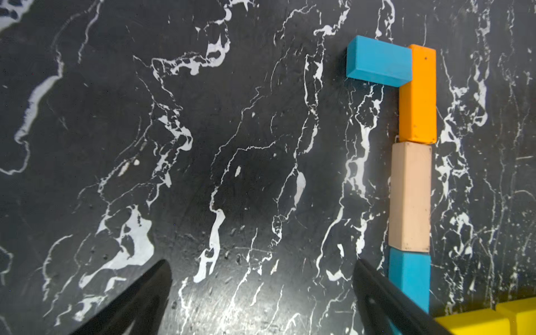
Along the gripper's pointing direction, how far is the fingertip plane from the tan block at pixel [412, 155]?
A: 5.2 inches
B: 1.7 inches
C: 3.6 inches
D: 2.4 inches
C: 3.6 inches
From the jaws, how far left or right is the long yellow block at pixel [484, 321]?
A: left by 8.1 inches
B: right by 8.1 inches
B: right by 8.1 inches
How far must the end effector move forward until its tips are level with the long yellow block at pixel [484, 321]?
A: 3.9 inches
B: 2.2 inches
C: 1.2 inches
C: 1.2 inches
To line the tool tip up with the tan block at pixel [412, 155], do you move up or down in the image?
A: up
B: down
A: up
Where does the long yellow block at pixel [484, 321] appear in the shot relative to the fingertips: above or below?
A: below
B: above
A: below
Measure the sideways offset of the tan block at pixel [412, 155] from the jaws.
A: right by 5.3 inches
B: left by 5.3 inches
A: right by 5.3 inches
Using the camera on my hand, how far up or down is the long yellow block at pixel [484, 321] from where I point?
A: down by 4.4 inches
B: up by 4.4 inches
A: down by 4.4 inches
